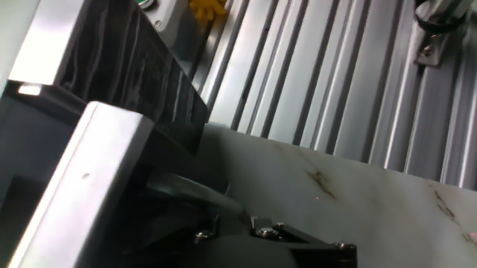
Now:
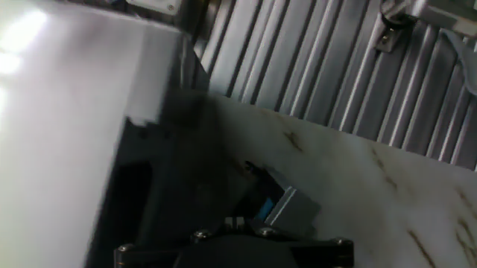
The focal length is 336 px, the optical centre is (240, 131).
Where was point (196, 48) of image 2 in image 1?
[195, 80]
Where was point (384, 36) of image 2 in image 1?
[425, 47]
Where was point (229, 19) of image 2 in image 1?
[233, 45]
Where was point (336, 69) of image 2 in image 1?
[369, 91]
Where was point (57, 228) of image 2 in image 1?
out of view
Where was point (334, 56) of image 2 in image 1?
[364, 75]
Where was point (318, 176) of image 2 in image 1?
[361, 233]
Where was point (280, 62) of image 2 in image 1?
[296, 87]
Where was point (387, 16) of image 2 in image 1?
[426, 18]
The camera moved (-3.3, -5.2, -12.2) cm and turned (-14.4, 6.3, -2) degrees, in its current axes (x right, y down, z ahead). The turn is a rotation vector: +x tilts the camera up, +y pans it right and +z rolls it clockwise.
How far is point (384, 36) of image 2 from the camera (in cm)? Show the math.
Same point in image 1: (425, 47)
Lens distortion: small
Without the rotation = (425, 47) rotated by (14.4, -6.3, 2) degrees = (399, -37)
Shift in y = -37 - 36 = -73 px
Pixels from centre = -37 - 131 = -168 px
Depth = (focal length × move down - pixels from centre × move ahead) / shift = (336 × (-5.2) - (-168) × (-12.2)) / (-73) = (-1747.2 - 2049.6) / (-73) = -3796.8 / (-73) = 52.0 cm
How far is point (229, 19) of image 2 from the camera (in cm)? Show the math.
Same point in image 1: (233, 45)
Lens distortion: small
Without the rotation = (233, 45) rotated by (14.4, -6.3, 2) degrees = (198, -56)
Shift in y = -56 - 19 = -75 px
Pixels from centre = -56 - 131 = -187 px
Depth = (focal length × move down - pixels from centre × move ahead) / shift = (336 × (-5.2) - (-187) × (-12.2)) / (-75) = (-1747.2 - 2281.4) / (-75) = -4028.6 / (-75) = 53.7 cm
